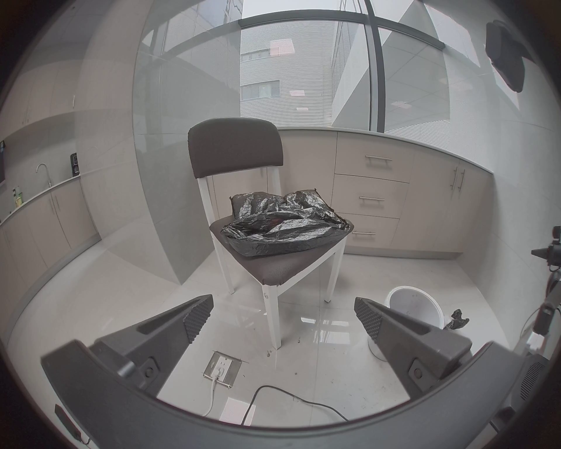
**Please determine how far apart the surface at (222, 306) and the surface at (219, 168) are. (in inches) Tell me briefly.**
The distance is about 24.8 inches.

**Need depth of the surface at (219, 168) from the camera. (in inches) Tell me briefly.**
The surface at (219, 168) sits about 18.9 inches away.

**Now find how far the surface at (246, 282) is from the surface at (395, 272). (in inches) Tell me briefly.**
They're about 37.4 inches apart.

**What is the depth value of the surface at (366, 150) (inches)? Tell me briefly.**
26.0 inches, roughly.

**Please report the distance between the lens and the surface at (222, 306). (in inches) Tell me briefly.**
Roughly 26.2 inches.

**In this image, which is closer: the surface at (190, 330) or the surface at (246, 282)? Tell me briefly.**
Looks like the surface at (190, 330).

